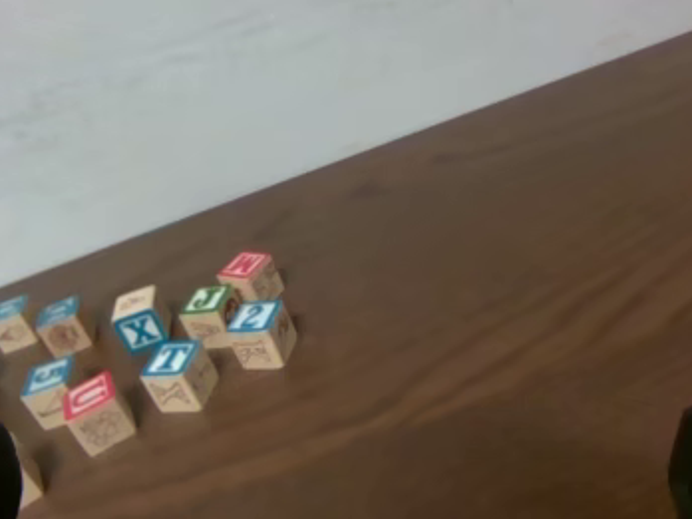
Point to the white wall, then give the depth in metres.
Answer: x=199, y=48, 0.547 m
